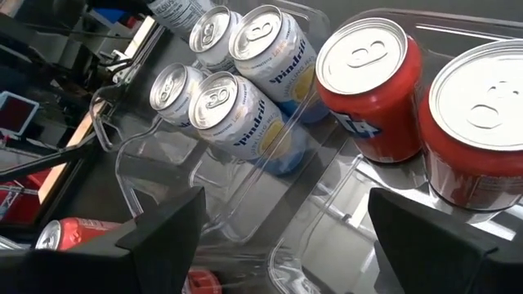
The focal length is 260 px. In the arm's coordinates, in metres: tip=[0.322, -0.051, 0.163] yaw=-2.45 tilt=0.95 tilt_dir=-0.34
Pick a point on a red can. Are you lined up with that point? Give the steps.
Red can: pixel (471, 117)
Going straight down, the gripper lands at: (383, 230)
Gap right in the picture ~ 0.071 m
Gap up in the picture ~ 0.034 m
Picture right, in the arm's axes = (cos(yaw), sin(yaw)) = (cos(-2.45), sin(-2.45)) = (-0.770, -0.638)
Picture up, in the arm's axes = (-sin(yaw), cos(yaw)) = (0.638, -0.770)
Move = gap right * picture right + gap up * picture up = 0.071 * (-0.770, -0.638) + 0.034 * (0.638, -0.770) = (-0.033, -0.071) m
Goal = tip + move = (0.322, -0.051) + (-0.033, -0.071) = (0.289, -0.122) m
Length of the move = sqrt((-0.033)**2 + (-0.071)**2) = 0.078 m
Lined up (within 0.02 m)? 0.078 >= 0.02, so no
